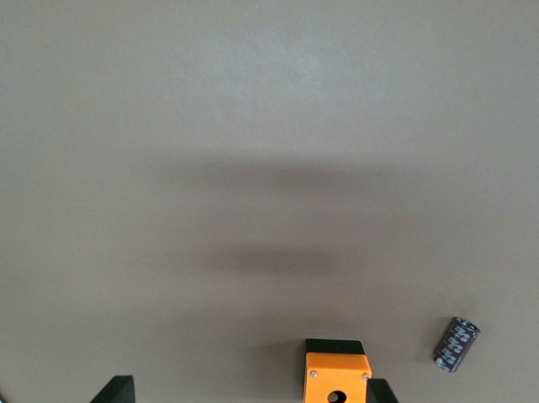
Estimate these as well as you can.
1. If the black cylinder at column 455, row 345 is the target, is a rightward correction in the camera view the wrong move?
No.
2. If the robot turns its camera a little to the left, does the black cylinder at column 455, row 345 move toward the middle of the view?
No.
